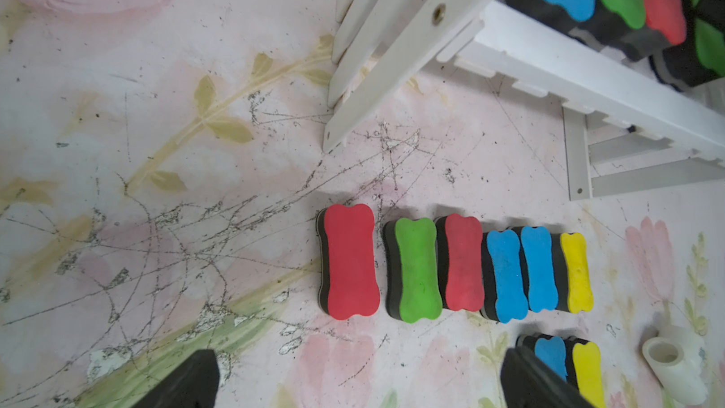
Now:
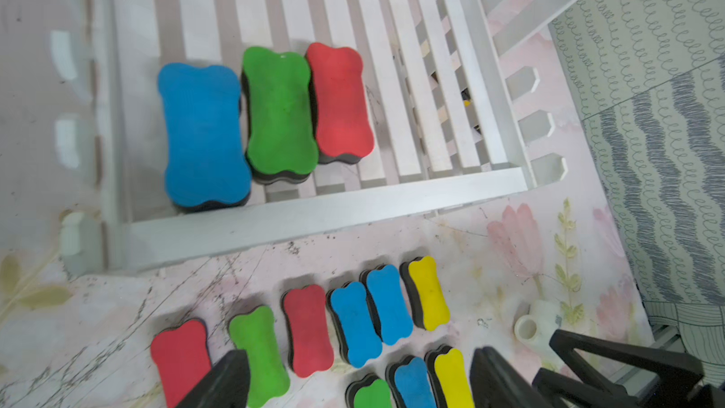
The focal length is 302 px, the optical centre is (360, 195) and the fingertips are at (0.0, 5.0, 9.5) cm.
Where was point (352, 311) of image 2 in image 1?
[505, 259]
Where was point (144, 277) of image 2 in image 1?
[319, 147]
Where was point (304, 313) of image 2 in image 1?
[461, 242]
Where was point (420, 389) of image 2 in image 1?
[558, 371]
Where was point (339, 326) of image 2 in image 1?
[491, 271]
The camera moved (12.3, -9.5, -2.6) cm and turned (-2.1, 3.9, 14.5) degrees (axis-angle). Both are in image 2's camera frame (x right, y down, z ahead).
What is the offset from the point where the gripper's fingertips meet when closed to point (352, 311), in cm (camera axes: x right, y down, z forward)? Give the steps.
In image 1: (505, 259)
Lens distortion: small
Without the rotation = (505, 259) rotated by (2.1, -3.9, -14.5) degrees = (490, 212)
Disparity in x = 490 - 352 = 138 px
Pixels from centre = 490 - 360 = 130 px
Depth = (focal length * move right - pixels from centre * move ahead) / disparity = (302 * 12.3 - 130 * (-2.6)) / 138 = (3714.6 - (-338)) / 138 = 4052.6 / 138 = 29.4 cm
Right of the camera ~ -0.8 cm
Down from the camera ~ 10.5 cm
From the fingertips = (right, down, depth) - fingertips = (-0.8, 10.5, 29.4) - (0.0, 5.0, 9.5) = (-0.8, 5.5, 19.9) cm
Would closing now pinch that exact spot? no
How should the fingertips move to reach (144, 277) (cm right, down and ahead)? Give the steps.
In image 1: (319, 147)
Lens distortion: small
Without the rotation = (319, 147) rotated by (2.1, -3.9, -14.5) degrees = (285, 150)
Disparity in x = 285 - 144 = 141 px
Pixels from centre = 285 - 360 = -75 px
Depth = (focal length * move right - pixels from centre * move ahead) / disparity = (302 * 12.3 - (-75) * (-2.6)) / 141 = (3714.6 - 195) / 141 = 3519.6 / 141 = 25.0 cm
Right of the camera ~ -17.9 cm
Down from the camera ~ 6.4 cm
From the fingertips = (right, down, depth) - fingertips = (-17.9, 6.4, 25.0) - (0.0, 5.0, 9.5) = (-17.9, 1.4, 15.5) cm
Would closing now pinch that exact spot? no
